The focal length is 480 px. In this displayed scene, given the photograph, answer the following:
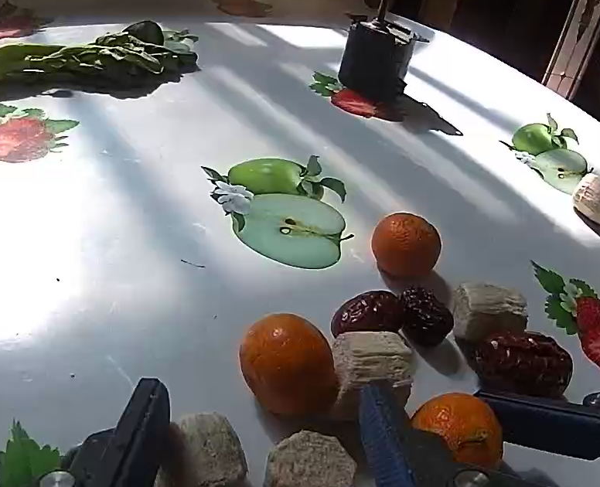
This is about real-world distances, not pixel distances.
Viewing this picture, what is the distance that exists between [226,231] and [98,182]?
0.075 metres

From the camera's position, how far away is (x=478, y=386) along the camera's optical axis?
183 millimetres

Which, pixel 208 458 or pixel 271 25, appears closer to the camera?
pixel 208 458

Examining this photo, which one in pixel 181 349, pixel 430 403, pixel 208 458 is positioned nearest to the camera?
pixel 208 458

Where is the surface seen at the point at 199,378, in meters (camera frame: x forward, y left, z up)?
(0.160, 0.035, -0.047)

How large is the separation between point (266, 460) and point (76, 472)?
0.081 metres

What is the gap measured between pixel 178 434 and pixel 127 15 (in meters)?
0.485

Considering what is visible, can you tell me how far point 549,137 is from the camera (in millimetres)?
382

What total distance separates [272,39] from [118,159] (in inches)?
11.02

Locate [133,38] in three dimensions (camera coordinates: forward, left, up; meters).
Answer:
(0.336, 0.129, 0.165)

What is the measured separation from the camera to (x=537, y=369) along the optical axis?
0.546 ft

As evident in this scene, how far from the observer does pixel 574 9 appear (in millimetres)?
2082

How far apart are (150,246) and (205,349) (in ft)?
0.195

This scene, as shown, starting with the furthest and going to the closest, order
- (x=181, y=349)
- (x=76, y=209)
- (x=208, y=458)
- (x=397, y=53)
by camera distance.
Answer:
1. (x=397, y=53)
2. (x=76, y=209)
3. (x=181, y=349)
4. (x=208, y=458)

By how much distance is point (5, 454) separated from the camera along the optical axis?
0.391 feet

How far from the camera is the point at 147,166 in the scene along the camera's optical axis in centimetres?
24.8

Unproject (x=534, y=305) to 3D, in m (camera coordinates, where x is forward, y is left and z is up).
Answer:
(0.228, -0.124, -0.031)

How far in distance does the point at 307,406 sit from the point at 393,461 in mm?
62

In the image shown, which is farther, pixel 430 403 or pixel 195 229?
pixel 195 229

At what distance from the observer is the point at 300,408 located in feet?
0.477

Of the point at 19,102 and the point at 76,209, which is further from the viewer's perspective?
the point at 19,102

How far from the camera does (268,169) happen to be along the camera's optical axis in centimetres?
26.9

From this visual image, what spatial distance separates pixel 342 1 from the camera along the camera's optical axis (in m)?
0.606
